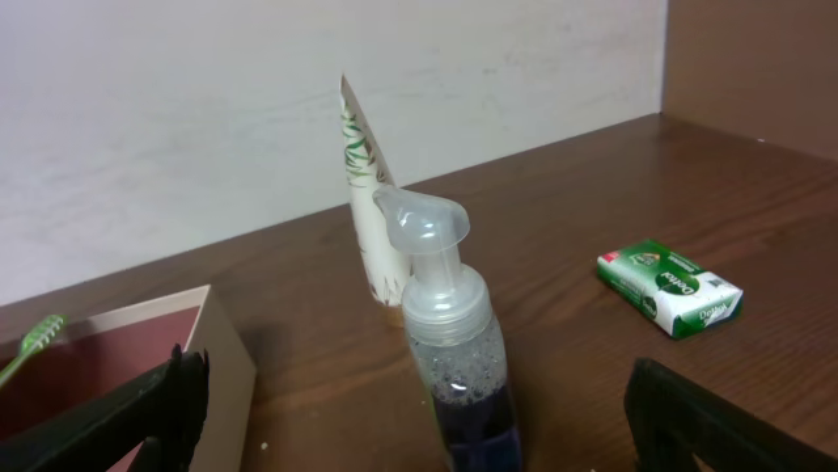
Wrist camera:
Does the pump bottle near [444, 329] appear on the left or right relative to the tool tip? right
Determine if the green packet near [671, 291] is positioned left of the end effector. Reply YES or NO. NO
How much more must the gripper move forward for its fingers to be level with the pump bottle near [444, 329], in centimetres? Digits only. 7.5
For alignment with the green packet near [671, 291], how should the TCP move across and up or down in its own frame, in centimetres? 18.2 to the right / 9.2 down
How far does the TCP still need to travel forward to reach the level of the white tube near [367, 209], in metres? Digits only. 0.225
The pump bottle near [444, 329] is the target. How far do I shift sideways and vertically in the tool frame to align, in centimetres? 1.2 to the right / 4.0 down
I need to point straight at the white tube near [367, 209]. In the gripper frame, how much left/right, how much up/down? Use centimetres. 3.7 to the left / 4.4 down
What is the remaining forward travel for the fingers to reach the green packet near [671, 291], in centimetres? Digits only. 18.7
